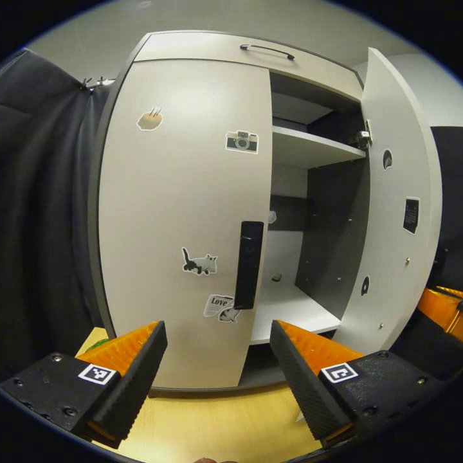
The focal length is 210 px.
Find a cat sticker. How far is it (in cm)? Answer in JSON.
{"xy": [202, 265], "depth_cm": 29.5}
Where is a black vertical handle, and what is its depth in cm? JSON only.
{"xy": [251, 227], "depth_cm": 25.4}
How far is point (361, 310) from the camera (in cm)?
32.8
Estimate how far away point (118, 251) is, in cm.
26.9
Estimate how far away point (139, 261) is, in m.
0.277
